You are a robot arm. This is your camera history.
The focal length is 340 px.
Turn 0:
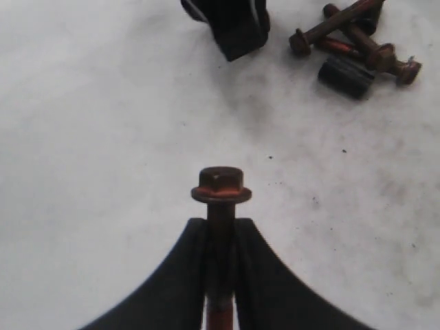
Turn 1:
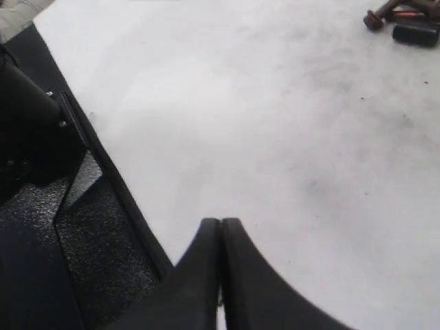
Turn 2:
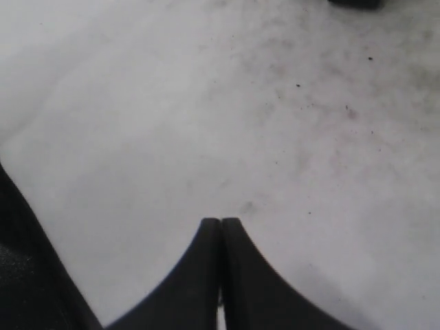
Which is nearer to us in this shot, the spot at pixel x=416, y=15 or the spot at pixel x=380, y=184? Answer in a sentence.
Out of the spot at pixel x=416, y=15 and the spot at pixel x=380, y=184, closest to the camera is the spot at pixel x=380, y=184.
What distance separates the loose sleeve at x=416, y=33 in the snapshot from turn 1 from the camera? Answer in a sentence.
Measured from the camera, the loose sleeve at x=416, y=33 in the snapshot from turn 1 is 28.8 centimetres away.
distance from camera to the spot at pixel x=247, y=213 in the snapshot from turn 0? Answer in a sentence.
Looking through the camera, the spot at pixel x=247, y=213 in the snapshot from turn 0 is about 21.1 centimetres away.
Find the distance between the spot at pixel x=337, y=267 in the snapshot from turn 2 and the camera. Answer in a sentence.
The camera is separated from the spot at pixel x=337, y=267 in the snapshot from turn 2 by 18.8 centimetres.
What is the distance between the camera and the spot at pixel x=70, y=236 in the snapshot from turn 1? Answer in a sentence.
Relative to the camera, the spot at pixel x=70, y=236 in the snapshot from turn 1 sits at a depth of 31.1 centimetres.
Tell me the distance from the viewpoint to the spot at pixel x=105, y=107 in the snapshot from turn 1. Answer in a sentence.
The spot at pixel x=105, y=107 in the snapshot from turn 1 appears at a camera distance of 40.1 centimetres.
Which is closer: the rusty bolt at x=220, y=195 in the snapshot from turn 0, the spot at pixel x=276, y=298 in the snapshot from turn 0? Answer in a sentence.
Of the rusty bolt at x=220, y=195 in the snapshot from turn 0 and the spot at pixel x=276, y=298 in the snapshot from turn 0, nearest the camera position is the spot at pixel x=276, y=298 in the snapshot from turn 0.
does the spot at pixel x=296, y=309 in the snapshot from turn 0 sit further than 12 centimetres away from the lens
No
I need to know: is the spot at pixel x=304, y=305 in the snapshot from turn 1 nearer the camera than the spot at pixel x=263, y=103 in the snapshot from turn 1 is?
Yes
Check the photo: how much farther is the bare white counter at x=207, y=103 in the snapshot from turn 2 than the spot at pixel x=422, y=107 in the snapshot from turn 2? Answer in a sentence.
The extra depth of the bare white counter at x=207, y=103 in the snapshot from turn 2 over the spot at pixel x=422, y=107 in the snapshot from turn 2 is 5.3 centimetres.
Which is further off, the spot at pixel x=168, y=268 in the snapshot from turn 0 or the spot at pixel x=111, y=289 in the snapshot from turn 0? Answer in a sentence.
Of the spot at pixel x=168, y=268 in the snapshot from turn 0 and the spot at pixel x=111, y=289 in the snapshot from turn 0, the one sitting further away is the spot at pixel x=111, y=289 in the snapshot from turn 0.
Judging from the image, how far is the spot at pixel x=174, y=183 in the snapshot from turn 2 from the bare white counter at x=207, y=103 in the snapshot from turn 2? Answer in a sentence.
The 3D distance between the spot at pixel x=174, y=183 in the snapshot from turn 2 and the bare white counter at x=207, y=103 in the snapshot from turn 2 comes to 6.6 centimetres.
